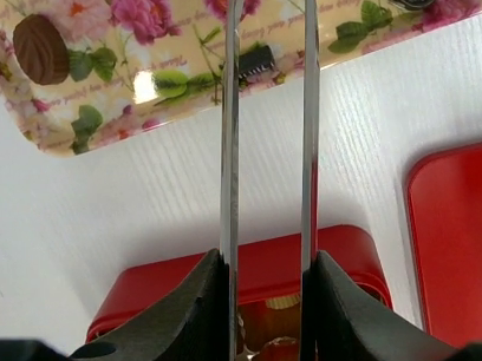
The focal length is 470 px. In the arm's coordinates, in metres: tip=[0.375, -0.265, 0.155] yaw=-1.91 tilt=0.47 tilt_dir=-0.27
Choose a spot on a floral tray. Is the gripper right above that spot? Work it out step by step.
Floral tray: at (136, 2)
Going straight down, the gripper lands at: (277, 144)
Error right in the picture ≈ -0.074 m
Error up in the picture ≈ 0.077 m
Picture right, in the arm's axes = (cos(yaw), sin(yaw)) = (cos(-1.91), sin(-1.91)) = (-0.333, -0.943)
Picture up, in the arm's axes = (-sin(yaw), cos(yaw)) = (0.943, -0.333)
Move = error right × picture right + error up × picture up = -0.074 × (-0.333, -0.943) + 0.077 × (0.943, -0.333) = (0.097, 0.044) m
New position = tip + move = (0.375, -0.265) + (0.097, 0.044) = (0.472, -0.221) m
Length of the move = √(0.097² + 0.044²) = 0.107 m
Lined up (within 0.02 m)? 0.107 ≥ 0.02, so no
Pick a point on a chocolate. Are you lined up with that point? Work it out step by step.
Chocolate: at (41, 50)
Going straight down, the gripper lands at: (277, 144)
Error right in the picture ≈ -0.122 m
Error up in the picture ≈ 0.054 m
Picture right, in the arm's axes = (cos(yaw), sin(yaw)) = (cos(-1.91), sin(-1.91)) = (-0.333, -0.943)
Picture up, in the arm's axes = (-sin(yaw), cos(yaw)) = (0.943, -0.333)
Move = error right × picture right + error up × picture up = -0.122 × (-0.333, -0.943) + 0.054 × (0.943, -0.333) = (0.092, 0.097) m
New position = tip + move = (0.375, -0.265) + (0.092, 0.097) = (0.467, -0.168) m
Length of the move = √(0.092² + 0.097²) = 0.134 m
Lined up (within 0.02 m)? 0.134 ≥ 0.02, so no
